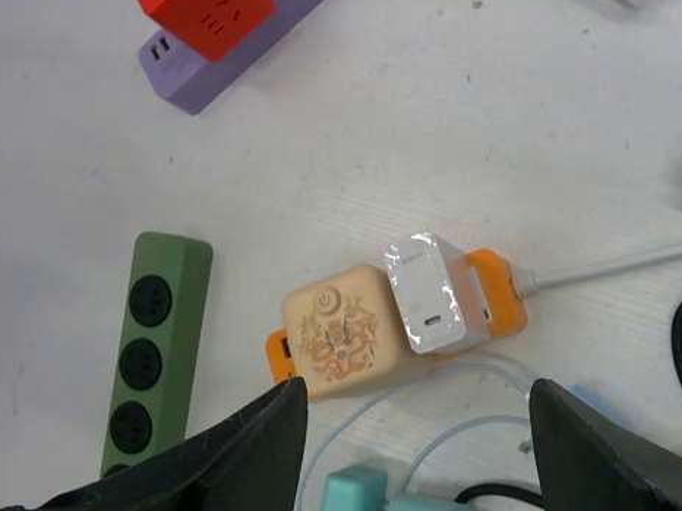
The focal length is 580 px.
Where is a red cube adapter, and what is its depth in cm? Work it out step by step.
Position in the image: (211, 5)
Opposite edges: (145, 11), (271, 11)
Span in the image = 271 - 145 = 126 px
Physical span ≈ 7.6 cm
Distance from the camera = focal length · physical span / span in the image = 580 · 7.6 / 126 = 35.0 cm
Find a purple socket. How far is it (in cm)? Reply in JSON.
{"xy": [185, 79], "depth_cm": 39.5}
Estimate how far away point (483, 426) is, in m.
0.347
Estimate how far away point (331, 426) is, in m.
0.380
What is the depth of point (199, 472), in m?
0.085
